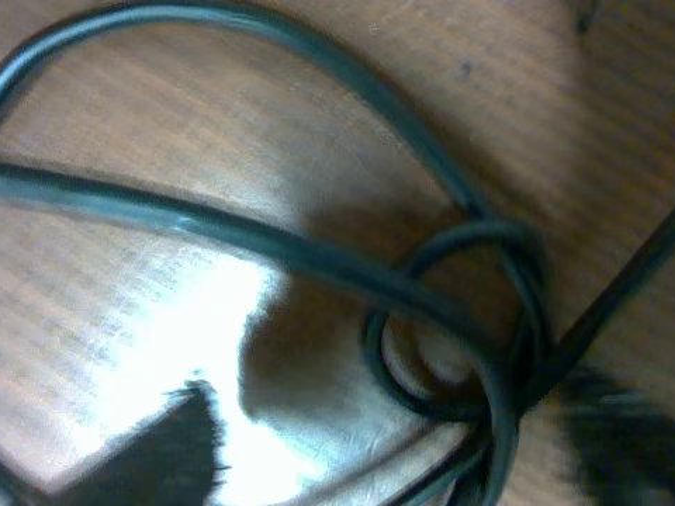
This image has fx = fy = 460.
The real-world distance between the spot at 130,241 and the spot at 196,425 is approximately 4.1 cm.
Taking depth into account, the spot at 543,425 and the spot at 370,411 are 3.5 cm apart.
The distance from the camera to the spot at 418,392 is 9.7 cm.
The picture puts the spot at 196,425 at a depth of 8.5 cm.
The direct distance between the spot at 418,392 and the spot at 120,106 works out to 8.5 cm.
